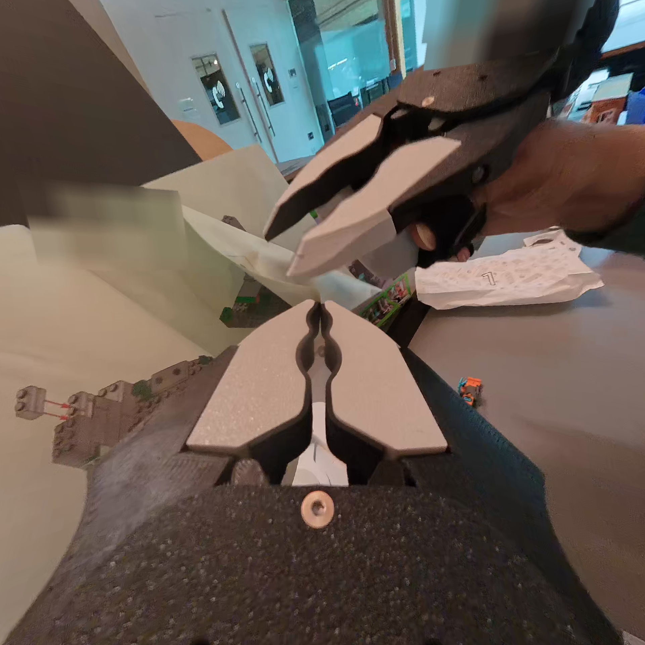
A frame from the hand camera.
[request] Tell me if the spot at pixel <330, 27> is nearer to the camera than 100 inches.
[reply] no
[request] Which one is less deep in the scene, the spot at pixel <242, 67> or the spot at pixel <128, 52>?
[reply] spot at pixel <128, 52>
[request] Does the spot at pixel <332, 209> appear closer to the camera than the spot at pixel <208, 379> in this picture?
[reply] no
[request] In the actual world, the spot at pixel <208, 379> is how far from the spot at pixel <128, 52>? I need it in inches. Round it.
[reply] 202
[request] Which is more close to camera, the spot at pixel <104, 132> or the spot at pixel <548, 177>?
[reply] spot at pixel <548, 177>
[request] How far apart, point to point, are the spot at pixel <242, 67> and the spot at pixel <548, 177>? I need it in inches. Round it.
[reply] 231
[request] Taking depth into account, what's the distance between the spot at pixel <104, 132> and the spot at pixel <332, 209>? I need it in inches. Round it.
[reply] 6
